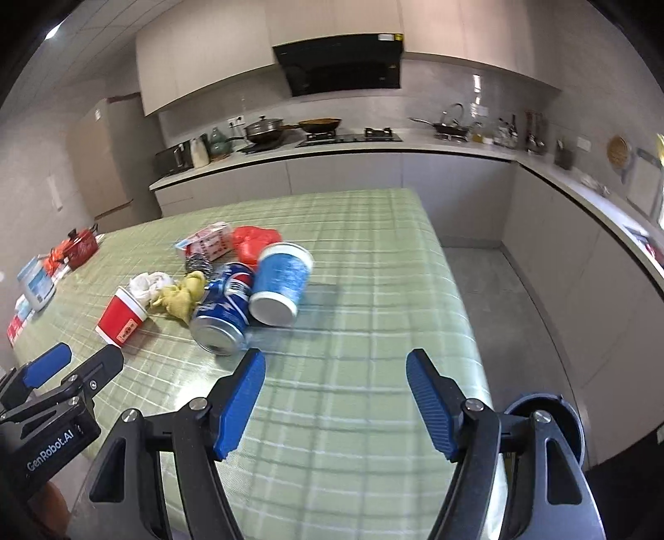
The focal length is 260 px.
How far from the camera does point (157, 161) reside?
168.1cm

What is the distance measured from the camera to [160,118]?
1697 mm

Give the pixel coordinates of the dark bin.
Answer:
(568, 423)

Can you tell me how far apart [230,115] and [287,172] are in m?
0.97

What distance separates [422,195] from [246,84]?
1.72m

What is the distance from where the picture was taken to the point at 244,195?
67.51 inches

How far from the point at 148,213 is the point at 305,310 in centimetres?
233.3

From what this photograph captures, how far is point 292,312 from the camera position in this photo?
0.27 m

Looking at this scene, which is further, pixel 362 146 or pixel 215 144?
pixel 215 144

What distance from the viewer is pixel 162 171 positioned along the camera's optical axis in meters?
1.74

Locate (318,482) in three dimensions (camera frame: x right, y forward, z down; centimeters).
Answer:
(-1.2, 15.7, 15.3)

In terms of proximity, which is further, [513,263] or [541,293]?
[513,263]

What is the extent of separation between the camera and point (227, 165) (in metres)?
1.57

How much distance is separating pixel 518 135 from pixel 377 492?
2479 millimetres

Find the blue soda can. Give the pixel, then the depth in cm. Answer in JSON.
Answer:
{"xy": [224, 314], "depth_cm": 23.5}

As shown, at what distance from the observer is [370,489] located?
148 millimetres

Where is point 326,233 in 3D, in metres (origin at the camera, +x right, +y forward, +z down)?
(-0.013, 0.443, -0.093)

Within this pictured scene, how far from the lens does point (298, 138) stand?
5.920ft

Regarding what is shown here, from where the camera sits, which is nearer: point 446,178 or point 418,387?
point 418,387
